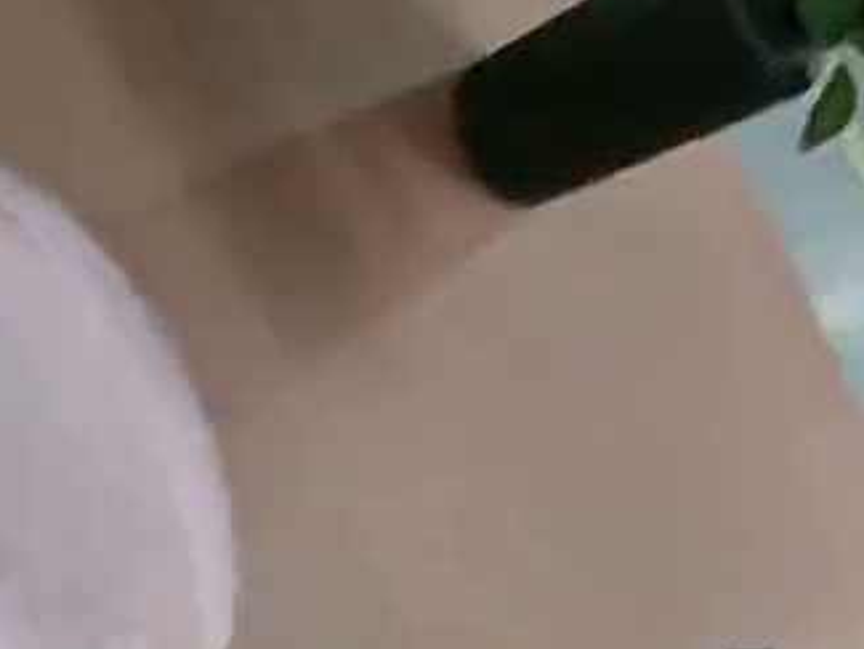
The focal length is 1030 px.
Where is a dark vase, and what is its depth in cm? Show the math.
Position in the image: (631, 67)
Opposite edges: (584, 1), (667, 150)
Span in the image = sqrt((667 - 584)^2 + (150 - 1)^2) = 171 px
Physical span ≈ 9.0 cm
Distance from the camera = focal length * physical span / span in the image = 1030 * 9.0 / 171 = 54.2 cm
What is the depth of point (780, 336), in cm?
81.4
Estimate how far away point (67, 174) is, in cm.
42.4
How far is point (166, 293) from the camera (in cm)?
44.1
